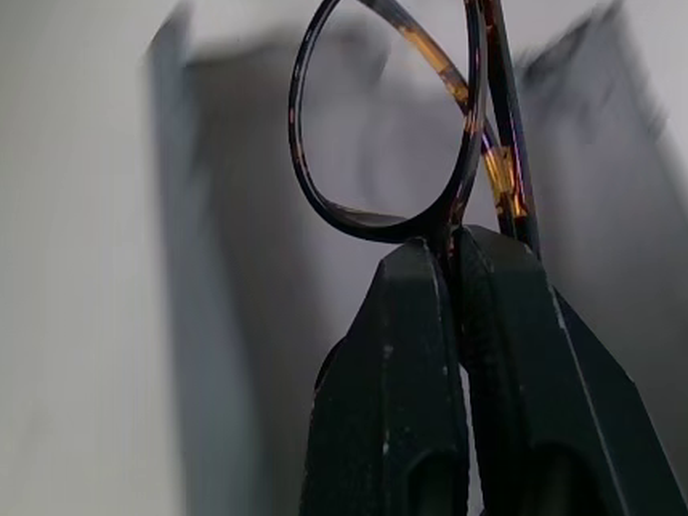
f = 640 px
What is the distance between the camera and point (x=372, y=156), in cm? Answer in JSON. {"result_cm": 16.7}
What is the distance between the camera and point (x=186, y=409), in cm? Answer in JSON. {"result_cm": 14.1}
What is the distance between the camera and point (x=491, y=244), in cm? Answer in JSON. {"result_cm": 8.3}
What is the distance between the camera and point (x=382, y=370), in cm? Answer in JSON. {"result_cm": 6.5}
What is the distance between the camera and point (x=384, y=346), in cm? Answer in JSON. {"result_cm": 6.8}
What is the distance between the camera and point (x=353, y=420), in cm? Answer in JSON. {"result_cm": 6.2}
